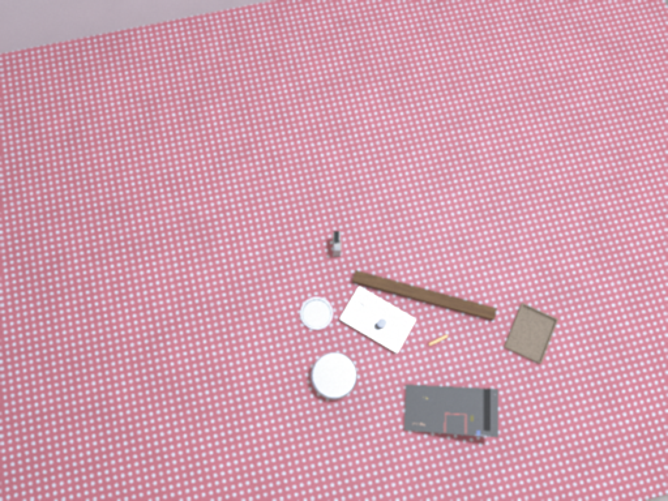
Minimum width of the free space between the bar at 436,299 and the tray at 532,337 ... 3.8 cm
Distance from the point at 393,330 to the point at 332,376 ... 14.7 cm
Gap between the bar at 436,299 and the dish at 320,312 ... 6.2 cm
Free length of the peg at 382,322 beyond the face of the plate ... 2.8 cm
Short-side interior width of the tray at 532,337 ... 6.9 cm
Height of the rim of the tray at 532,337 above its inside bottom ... 0.9 cm
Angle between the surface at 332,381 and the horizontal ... 0°
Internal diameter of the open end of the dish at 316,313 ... 5.6 cm
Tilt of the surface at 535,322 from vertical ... 90°
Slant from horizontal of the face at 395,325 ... 0°
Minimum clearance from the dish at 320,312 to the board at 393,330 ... 1.6 cm
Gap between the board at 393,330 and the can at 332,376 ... 5.5 cm
